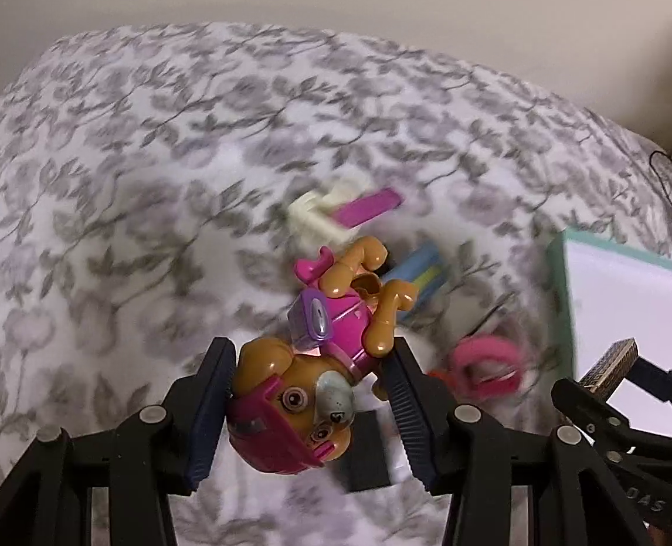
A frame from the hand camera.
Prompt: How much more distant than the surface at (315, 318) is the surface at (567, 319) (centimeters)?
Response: The surface at (567, 319) is more remote from the camera than the surface at (315, 318) by 15.2 cm.

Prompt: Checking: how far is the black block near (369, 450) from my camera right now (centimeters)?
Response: Along the camera's viewing axis, the black block near (369, 450) is 19.5 cm out.

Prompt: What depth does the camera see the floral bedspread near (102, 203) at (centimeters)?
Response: In this image, the depth of the floral bedspread near (102, 203) is roughly 29.4 cm.

